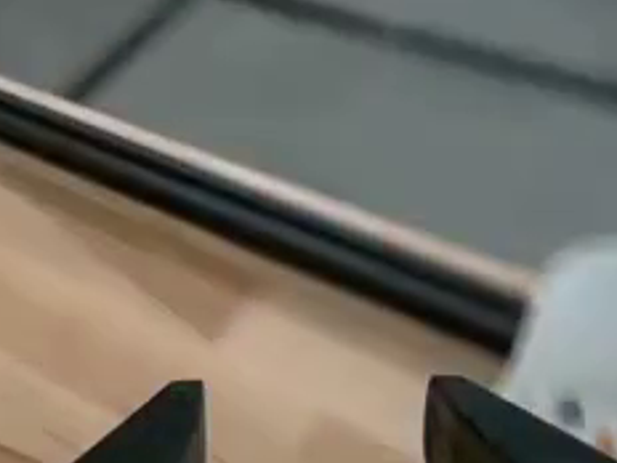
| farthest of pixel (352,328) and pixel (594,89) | pixel (594,89) |
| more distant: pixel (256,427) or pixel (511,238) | pixel (511,238) |
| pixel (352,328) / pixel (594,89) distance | 1.5 m |
